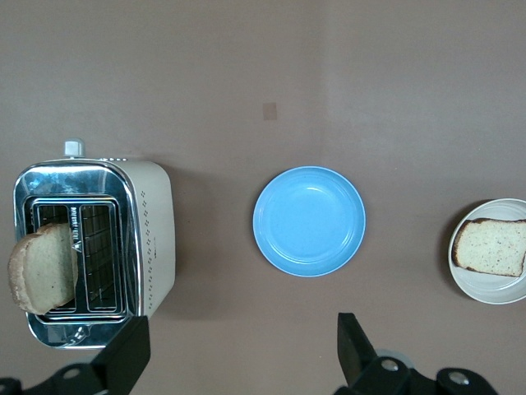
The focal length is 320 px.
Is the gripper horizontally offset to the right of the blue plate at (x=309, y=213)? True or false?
False.
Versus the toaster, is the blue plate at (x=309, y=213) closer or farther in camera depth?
Farther.
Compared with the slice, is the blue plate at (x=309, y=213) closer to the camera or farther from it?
Farther.
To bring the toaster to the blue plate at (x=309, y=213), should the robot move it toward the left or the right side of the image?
Right.
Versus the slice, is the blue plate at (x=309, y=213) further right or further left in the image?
Right.
